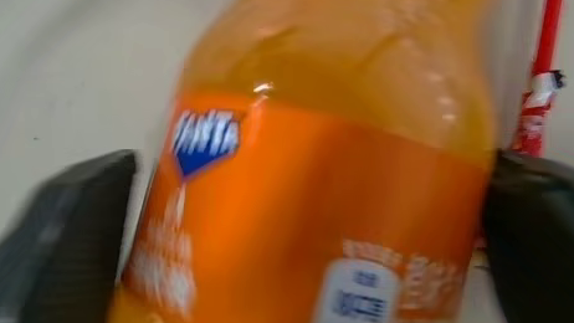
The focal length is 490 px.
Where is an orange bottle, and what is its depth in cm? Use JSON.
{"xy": [290, 290], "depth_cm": 6.9}
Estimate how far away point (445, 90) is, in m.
0.080
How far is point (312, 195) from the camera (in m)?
0.070
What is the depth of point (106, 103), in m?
0.123
